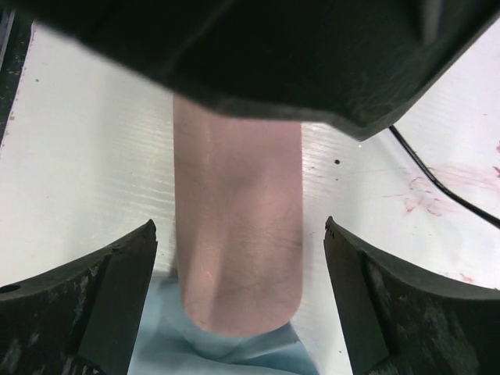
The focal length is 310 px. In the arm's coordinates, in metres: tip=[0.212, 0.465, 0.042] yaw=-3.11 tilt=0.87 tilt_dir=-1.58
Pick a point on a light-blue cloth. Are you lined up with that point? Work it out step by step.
Light-blue cloth: pixel (173, 347)
Where the gripper would land if it went straight down: (239, 229)
Offset right in the picture ~ -0.038 m
Offset up in the picture ~ -0.067 m
Picture right, in the arm's axes = (cos(yaw), sin(yaw)) = (cos(-3.11), sin(-3.11)) = (-1.000, -0.032)
Picture up, in the arm's axes = (-sin(yaw), cos(yaw)) = (0.032, -1.000)
Move = offset right * picture right + offset up * picture up = -0.038 * (-1.000, -0.032) + (-0.067) * (0.032, -1.000) = (0.036, 0.068) m
New position = tip + move = (0.212, 0.465) + (0.036, 0.068) = (0.248, 0.533) m
Length of the move = sqrt(0.036**2 + 0.068**2) = 0.077 m
Lined up (within 0.02 m)? 0.077 >= 0.02, so no
